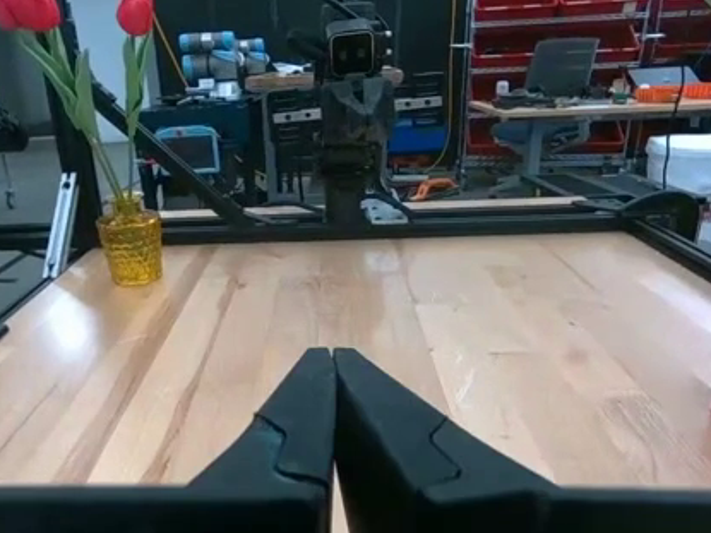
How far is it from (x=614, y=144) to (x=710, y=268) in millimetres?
3578

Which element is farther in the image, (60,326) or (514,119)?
(514,119)

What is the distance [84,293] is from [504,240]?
1.720 feet

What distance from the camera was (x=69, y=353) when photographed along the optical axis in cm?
46.9

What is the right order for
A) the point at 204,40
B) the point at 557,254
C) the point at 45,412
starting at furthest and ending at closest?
the point at 204,40 > the point at 557,254 > the point at 45,412

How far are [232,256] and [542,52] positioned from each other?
3645mm

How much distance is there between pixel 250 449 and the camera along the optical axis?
64 mm

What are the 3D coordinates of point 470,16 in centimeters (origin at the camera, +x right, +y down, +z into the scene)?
(81.3, -181.3, 416.5)

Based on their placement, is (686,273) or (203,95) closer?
(686,273)

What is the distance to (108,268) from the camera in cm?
67.2

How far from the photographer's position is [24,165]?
4594 mm

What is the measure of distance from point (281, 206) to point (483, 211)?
1.037 feet

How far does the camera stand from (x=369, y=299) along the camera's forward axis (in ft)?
1.90

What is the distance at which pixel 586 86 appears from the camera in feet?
12.16

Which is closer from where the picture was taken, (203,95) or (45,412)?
(45,412)

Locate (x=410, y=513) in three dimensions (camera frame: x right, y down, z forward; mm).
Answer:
(6, 27, 62)

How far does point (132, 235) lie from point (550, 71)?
3.67 metres

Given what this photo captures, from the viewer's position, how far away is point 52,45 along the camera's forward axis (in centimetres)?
48.2

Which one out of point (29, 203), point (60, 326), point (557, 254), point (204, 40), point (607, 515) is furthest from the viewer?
point (29, 203)

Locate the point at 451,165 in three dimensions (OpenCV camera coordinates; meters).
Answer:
(0.699, -0.756, 4.289)

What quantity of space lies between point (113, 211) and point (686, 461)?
0.57m

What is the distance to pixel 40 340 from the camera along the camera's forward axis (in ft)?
1.62

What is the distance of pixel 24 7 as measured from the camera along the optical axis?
430 millimetres
